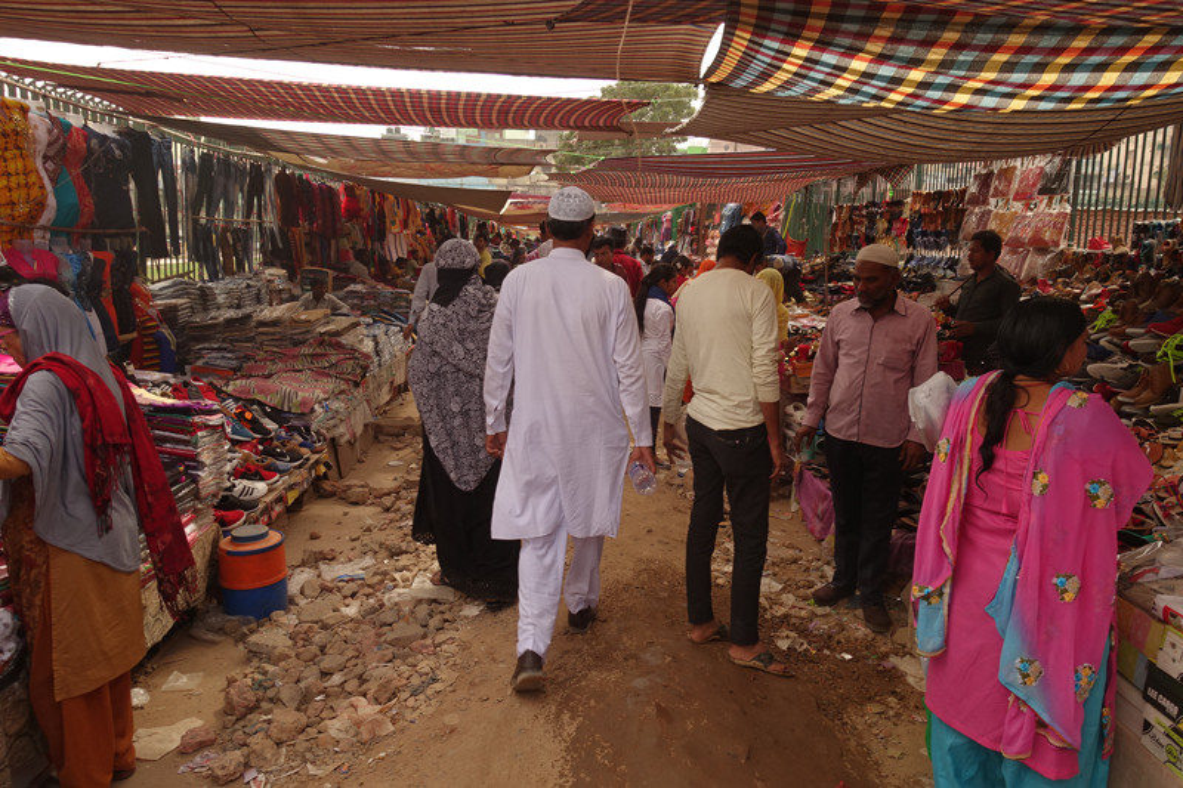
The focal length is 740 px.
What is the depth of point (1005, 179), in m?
6.91
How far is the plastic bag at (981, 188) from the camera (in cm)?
722.7
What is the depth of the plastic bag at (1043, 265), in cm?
644.9
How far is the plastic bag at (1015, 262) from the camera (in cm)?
672.3
